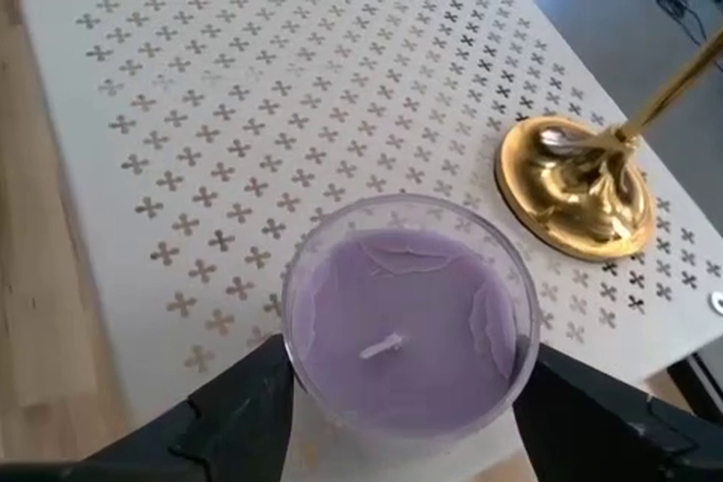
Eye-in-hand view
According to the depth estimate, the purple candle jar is 103 millimetres from the camera.
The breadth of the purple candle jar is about 51 millimetres.
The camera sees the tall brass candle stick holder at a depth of 177 millimetres.
